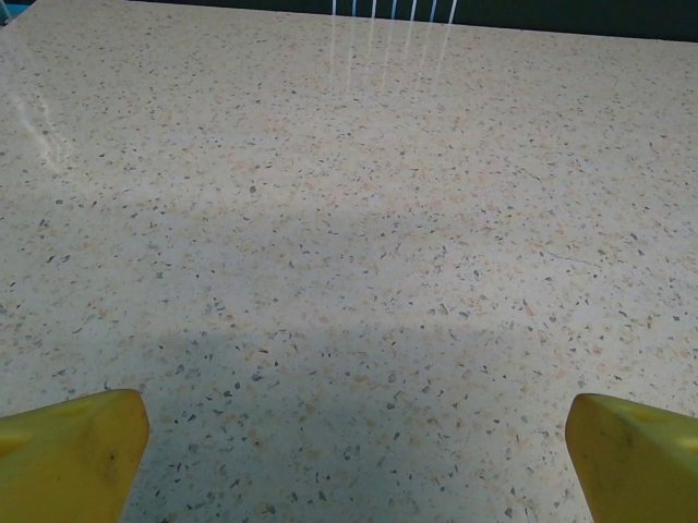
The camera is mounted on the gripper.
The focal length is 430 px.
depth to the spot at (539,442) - 15.7 cm
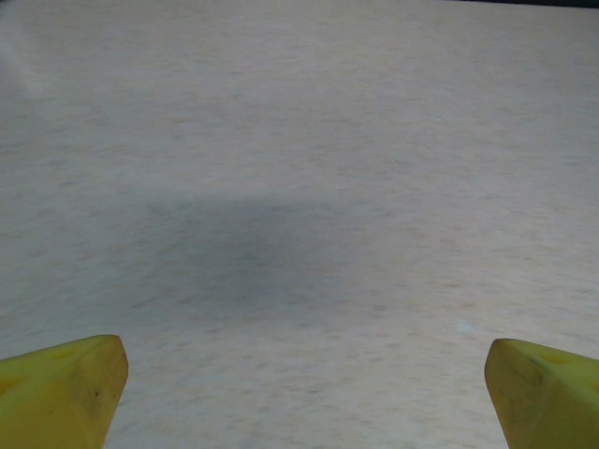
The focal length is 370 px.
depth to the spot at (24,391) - 6.5 cm
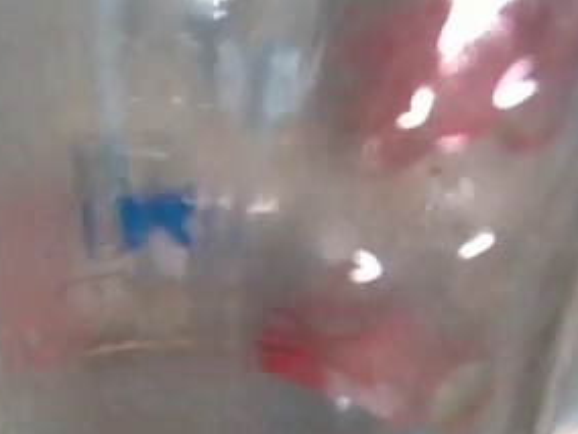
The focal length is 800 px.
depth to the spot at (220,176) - 28.4 cm
